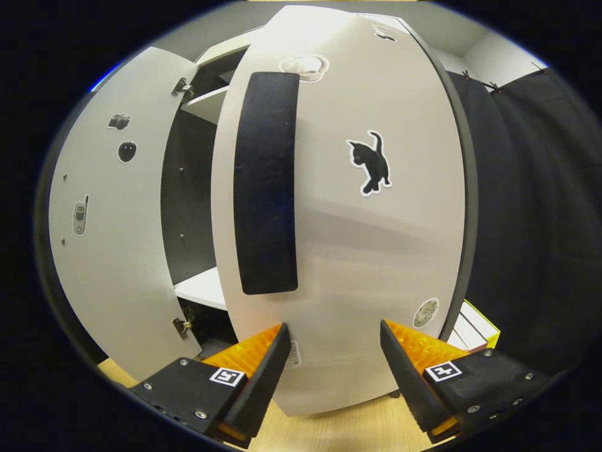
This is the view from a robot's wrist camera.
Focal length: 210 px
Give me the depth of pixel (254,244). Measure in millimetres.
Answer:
113 mm
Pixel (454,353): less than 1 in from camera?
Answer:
no
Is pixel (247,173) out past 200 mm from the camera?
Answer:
no
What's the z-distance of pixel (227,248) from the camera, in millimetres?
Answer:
124 mm
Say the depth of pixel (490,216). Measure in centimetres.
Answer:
42.5 cm
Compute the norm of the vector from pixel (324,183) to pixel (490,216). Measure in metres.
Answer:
0.659 m
